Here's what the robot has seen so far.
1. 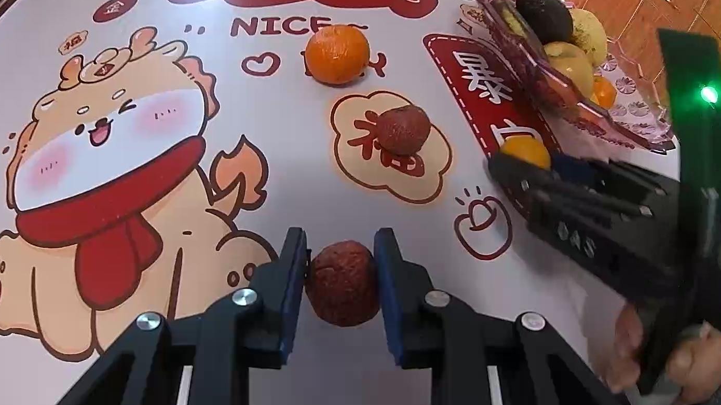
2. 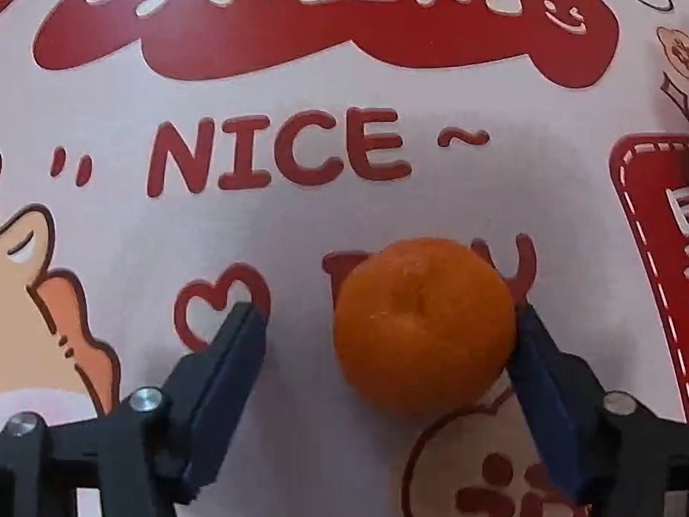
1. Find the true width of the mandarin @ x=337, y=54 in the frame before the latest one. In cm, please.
4.5
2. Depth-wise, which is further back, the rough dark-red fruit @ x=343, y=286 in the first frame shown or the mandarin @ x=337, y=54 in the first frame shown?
mandarin
